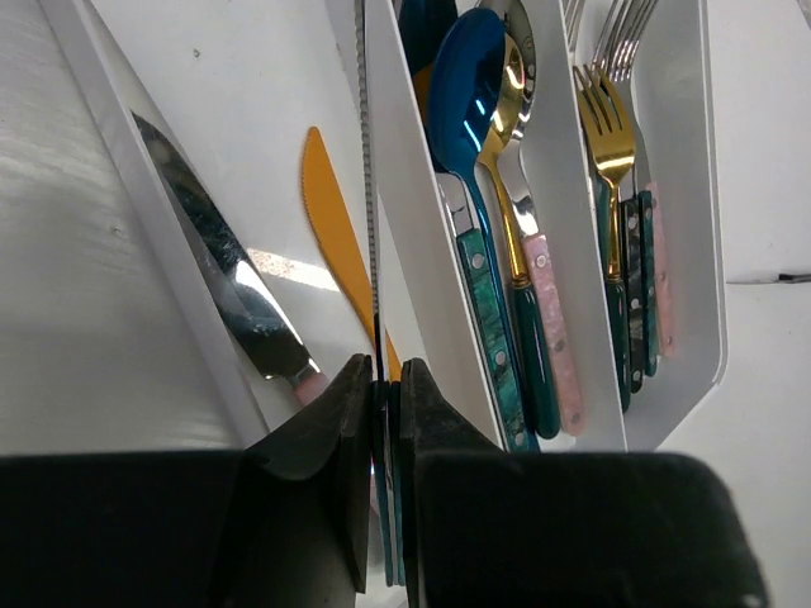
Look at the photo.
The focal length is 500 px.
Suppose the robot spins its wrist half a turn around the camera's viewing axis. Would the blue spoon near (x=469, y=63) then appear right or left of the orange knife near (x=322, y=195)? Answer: Left
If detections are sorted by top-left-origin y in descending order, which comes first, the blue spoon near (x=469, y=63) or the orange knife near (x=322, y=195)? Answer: The orange knife
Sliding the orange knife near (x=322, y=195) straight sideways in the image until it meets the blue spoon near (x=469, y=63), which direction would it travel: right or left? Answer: Right
